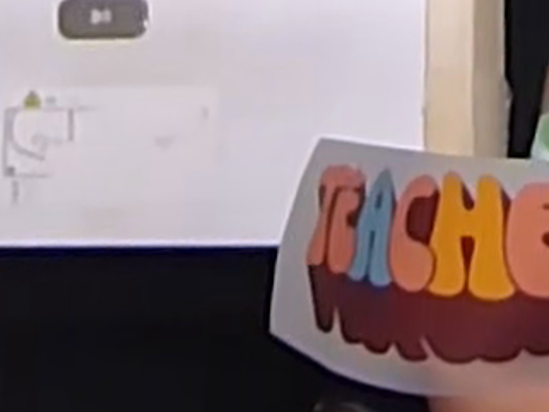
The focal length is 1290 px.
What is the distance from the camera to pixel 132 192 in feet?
2.26

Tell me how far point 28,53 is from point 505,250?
1.442 ft

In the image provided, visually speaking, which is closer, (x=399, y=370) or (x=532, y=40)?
(x=399, y=370)

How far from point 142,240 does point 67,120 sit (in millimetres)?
74

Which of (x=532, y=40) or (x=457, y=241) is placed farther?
(x=532, y=40)

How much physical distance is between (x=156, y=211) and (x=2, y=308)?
0.19 metres

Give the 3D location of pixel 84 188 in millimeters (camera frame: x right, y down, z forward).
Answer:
(-98, -9, 694)

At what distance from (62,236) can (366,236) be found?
0.38 meters

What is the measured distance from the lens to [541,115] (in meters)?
0.79

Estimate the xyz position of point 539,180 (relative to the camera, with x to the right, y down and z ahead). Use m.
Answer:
(0.064, -0.006, 0.305)

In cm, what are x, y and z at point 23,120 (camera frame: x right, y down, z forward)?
(-13.0, -4.5, 69.9)

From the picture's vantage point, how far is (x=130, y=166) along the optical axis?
0.69 metres

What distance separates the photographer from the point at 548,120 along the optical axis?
0.80 metres

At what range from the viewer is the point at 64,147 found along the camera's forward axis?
0.70m

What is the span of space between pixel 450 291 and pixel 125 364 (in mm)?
525

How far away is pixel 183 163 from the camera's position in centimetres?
68.3

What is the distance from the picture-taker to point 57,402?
0.83 meters

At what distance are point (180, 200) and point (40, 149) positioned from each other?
0.261 feet

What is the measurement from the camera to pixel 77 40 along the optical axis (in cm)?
69.7

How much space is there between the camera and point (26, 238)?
0.70m
